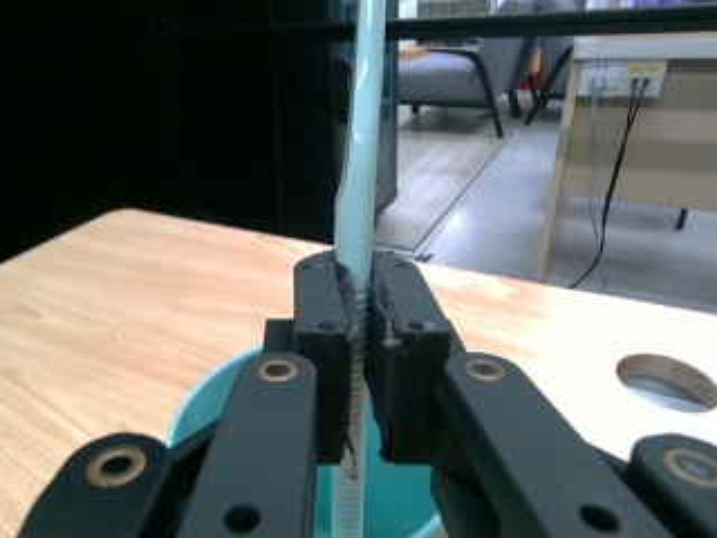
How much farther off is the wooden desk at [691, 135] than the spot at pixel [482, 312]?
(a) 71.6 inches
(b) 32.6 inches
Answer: (b) 32.6 inches
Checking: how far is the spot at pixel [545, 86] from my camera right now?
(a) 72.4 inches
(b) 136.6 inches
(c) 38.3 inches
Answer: (b) 136.6 inches
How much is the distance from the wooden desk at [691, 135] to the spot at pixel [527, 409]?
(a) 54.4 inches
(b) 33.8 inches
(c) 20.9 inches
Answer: (a) 54.4 inches
